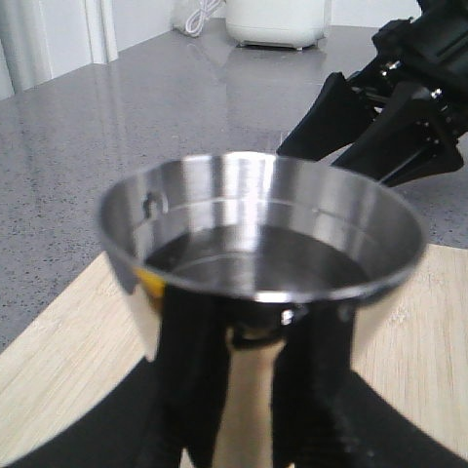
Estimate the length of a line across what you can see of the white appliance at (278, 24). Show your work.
Real span ≈ 20.6 cm
Edge pixels: (226, 24), (329, 24)
Span in the image = 329 − 226 = 103 px
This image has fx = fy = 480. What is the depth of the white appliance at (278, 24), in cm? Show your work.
Distance = focal length × real span ÷ span in the image = 480 × 20.6 ÷ 103 = 96.0 cm
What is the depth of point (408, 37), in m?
0.288
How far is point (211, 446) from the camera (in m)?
0.083
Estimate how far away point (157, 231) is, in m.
0.108
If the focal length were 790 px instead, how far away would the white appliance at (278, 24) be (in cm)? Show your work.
Distance = focal length × real span ÷ span in the image = 790 × 20.6 ÷ 103 = 158.0 cm
